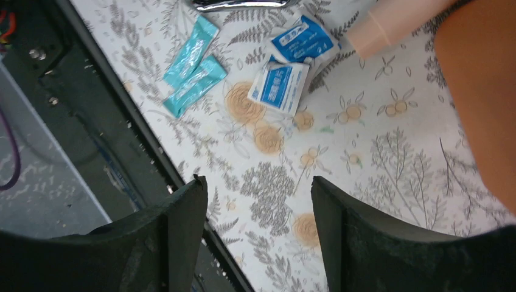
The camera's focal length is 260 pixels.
In a Cartesian frame with y pointing up over the image, would subtracting the y of the peach-coloured tube from the y of the teal packet @ <209, 74> give a positive or negative number?
Answer: negative
Turn the photo upside down with a half-turn. Is the teal packet @ <209, 74> then to the left or right of the peach-coloured tube?
Answer: right
Should the camera pan left to bring the peach-coloured tube to the centre of the shot?
Answer: no
From the camera's point of view, which way should the gripper move to reach the teal packet @ <209, 74>, right or left?
Answer: left
Were both items moved onto the same ray from the camera without changing their distances, which would be the occluded one, the peach-coloured tube or the teal packet @ <209, 74>?
Answer: the teal packet
